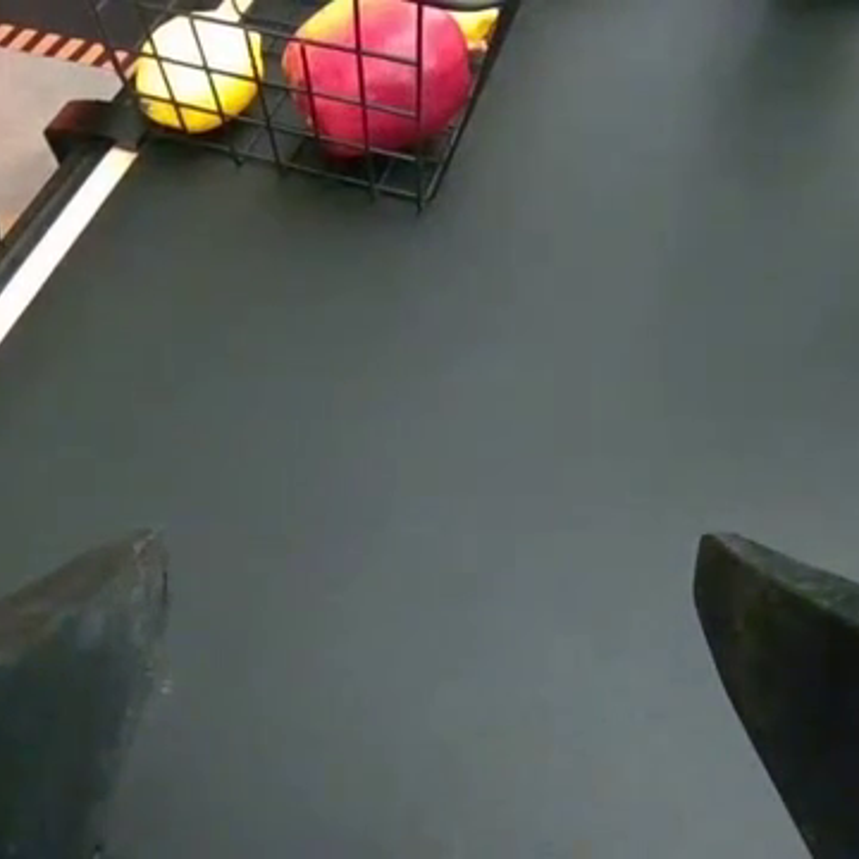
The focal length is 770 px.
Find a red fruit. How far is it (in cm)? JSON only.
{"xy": [318, 68], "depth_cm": 35.9}
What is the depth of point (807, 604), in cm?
8.3
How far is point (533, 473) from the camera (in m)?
0.316
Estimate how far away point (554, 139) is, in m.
0.416
